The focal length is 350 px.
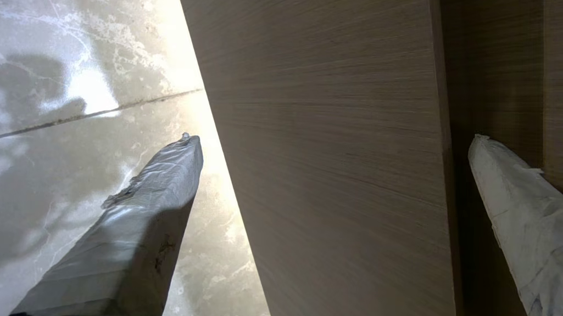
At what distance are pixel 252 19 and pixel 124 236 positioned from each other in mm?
160

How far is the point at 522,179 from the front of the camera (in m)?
0.091

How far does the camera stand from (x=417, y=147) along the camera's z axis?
129 millimetres

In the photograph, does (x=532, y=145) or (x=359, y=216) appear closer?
(x=532, y=145)

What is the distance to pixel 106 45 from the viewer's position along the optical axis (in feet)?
1.603

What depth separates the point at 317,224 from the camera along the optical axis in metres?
0.220

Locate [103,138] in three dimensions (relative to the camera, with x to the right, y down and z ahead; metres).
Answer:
(-0.240, -0.026, 0.499)

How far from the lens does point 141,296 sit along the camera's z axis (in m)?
0.075

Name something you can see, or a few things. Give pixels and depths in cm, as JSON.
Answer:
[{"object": "drawer", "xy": [334, 163], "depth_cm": 17.9}]

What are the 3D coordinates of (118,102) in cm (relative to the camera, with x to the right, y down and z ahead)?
(-22.1, -7.5, 50.4)

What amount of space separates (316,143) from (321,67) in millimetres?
43

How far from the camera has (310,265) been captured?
253mm

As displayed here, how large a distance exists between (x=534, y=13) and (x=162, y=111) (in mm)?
504

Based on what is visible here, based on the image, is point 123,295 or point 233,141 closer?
point 123,295

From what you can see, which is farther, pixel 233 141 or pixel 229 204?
pixel 229 204

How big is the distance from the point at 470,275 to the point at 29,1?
0.540 m

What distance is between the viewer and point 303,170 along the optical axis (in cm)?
21.3

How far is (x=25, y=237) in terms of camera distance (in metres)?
0.471
